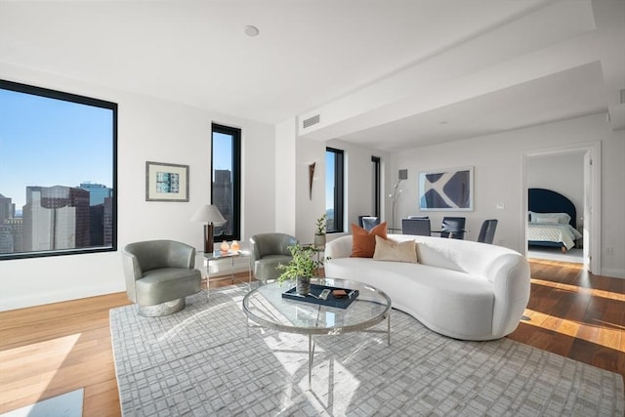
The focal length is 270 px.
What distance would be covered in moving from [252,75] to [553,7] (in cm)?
292

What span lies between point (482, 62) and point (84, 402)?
413 centimetres

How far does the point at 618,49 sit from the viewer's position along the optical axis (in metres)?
2.27

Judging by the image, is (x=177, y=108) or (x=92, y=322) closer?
(x=92, y=322)

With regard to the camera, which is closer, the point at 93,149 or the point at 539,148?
the point at 93,149

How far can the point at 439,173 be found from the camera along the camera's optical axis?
6.52 meters

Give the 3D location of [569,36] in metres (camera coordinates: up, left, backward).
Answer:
(1.43, -2.14, -2.27)

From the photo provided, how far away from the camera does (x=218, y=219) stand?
12.6 feet

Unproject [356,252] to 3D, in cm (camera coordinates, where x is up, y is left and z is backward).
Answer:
(-61, -62, -381)

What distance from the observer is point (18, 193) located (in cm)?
325

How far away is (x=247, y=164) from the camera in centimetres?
497

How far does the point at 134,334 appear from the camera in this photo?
98.0 inches

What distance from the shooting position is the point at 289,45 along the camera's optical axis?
275 centimetres

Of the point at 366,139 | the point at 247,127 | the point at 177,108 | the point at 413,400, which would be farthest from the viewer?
the point at 366,139

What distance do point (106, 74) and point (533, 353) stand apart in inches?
207

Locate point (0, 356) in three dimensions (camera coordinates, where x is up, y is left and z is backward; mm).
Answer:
(-1187, 2496, -2184)

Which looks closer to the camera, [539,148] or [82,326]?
[82,326]

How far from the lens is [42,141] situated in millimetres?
3422

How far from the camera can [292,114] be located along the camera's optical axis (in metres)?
4.83

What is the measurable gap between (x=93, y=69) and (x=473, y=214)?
23.0 ft

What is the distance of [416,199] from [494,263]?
4564 mm

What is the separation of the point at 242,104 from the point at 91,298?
3388mm

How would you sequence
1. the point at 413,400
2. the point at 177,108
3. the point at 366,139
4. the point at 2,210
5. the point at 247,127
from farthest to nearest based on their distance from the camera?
the point at 366,139 → the point at 247,127 → the point at 177,108 → the point at 2,210 → the point at 413,400
